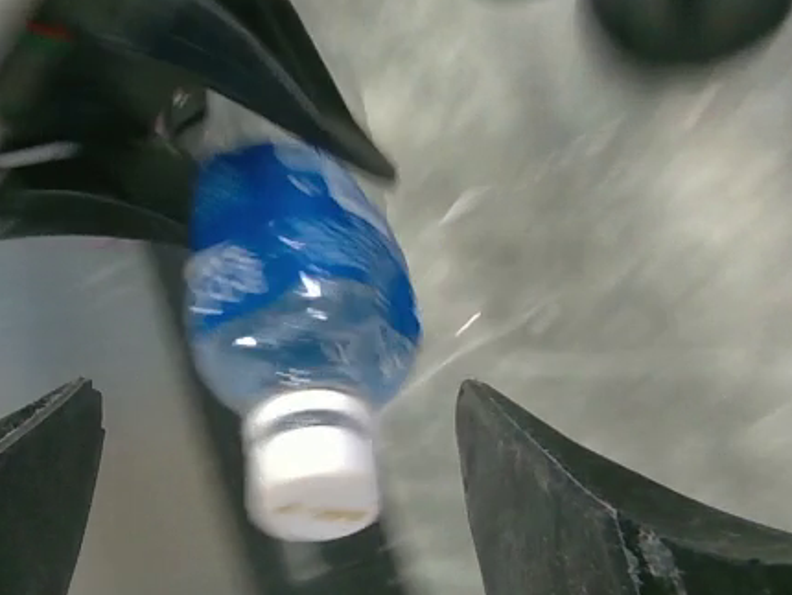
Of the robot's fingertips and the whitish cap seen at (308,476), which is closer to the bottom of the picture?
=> the whitish cap seen at (308,476)
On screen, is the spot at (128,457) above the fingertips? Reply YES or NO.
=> NO
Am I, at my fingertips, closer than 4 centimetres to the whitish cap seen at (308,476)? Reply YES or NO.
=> YES
